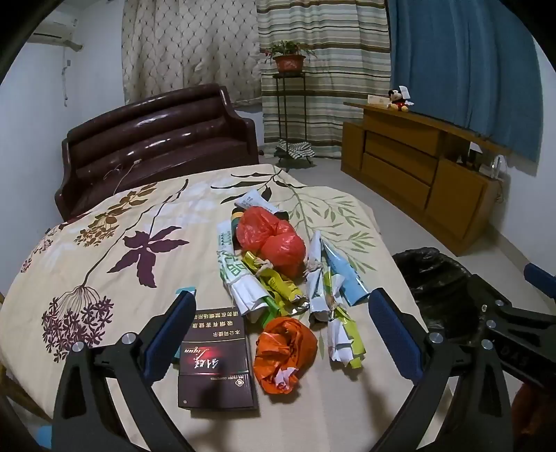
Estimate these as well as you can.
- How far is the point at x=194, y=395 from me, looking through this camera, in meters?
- About 0.107 m.
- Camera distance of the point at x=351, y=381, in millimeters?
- About 129 mm.
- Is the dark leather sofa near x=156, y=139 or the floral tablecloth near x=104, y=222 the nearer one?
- The floral tablecloth.
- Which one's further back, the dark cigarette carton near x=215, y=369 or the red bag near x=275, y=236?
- The red bag.
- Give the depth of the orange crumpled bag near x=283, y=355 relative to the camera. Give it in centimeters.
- About 13.0 cm.
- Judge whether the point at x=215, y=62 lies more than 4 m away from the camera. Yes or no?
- No.
